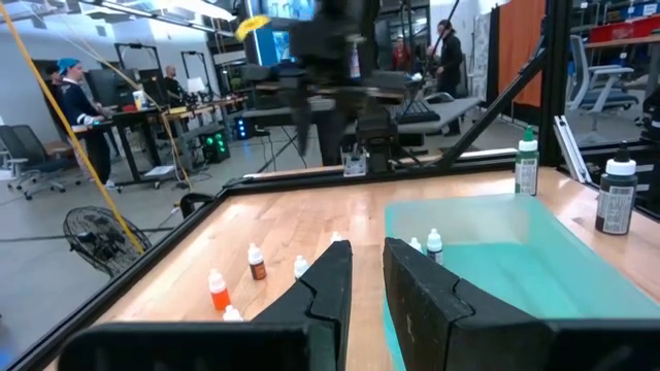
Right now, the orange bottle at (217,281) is 32.4 cm from the gripper tips.
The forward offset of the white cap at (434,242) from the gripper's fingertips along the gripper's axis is 26.2 cm.
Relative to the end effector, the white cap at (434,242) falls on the right.
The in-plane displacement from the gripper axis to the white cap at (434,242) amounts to 11.2 cm to the right and 14.3 cm down.
